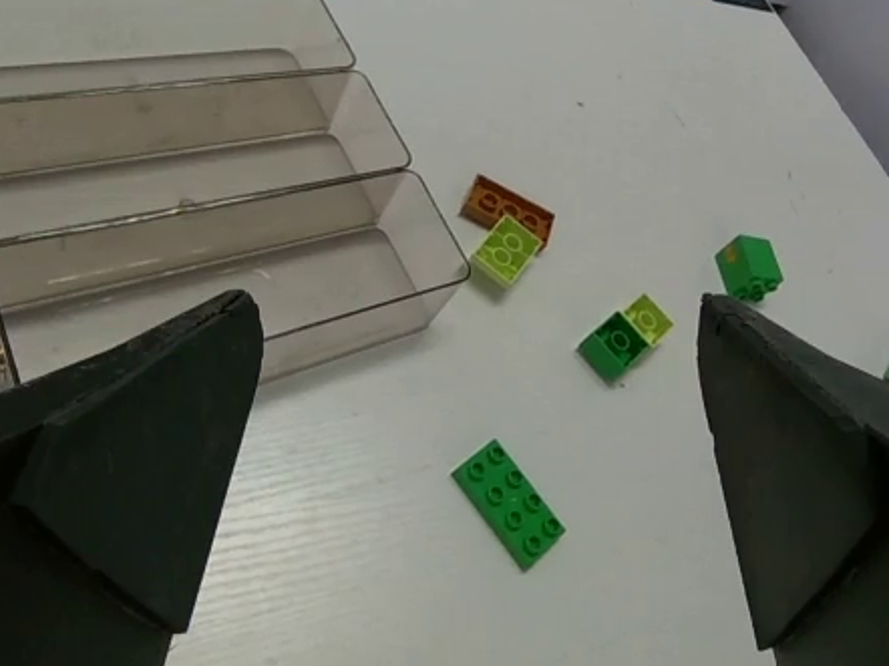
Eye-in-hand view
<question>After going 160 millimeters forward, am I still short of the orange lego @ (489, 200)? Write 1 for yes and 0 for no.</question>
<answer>1</answer>
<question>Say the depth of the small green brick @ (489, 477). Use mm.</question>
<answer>434 millimeters</answer>
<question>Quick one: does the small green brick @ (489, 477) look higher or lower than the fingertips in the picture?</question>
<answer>lower</answer>
